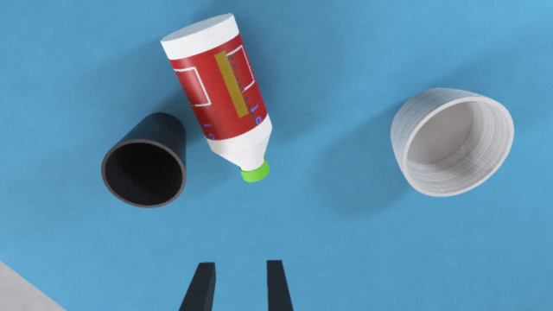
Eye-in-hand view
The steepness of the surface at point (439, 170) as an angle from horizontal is 78 degrees.
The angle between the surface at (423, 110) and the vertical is 6 degrees.
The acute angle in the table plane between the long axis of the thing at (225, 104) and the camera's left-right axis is 73 degrees.
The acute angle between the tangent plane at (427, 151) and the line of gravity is 90 degrees.
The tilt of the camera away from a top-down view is 30 degrees.
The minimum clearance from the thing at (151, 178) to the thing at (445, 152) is 211 mm.
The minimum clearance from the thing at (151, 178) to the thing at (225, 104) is 22 mm.
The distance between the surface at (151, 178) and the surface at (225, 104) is 117 mm.
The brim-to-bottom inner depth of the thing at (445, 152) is 52 mm.
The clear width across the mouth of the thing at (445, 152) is 106 mm.
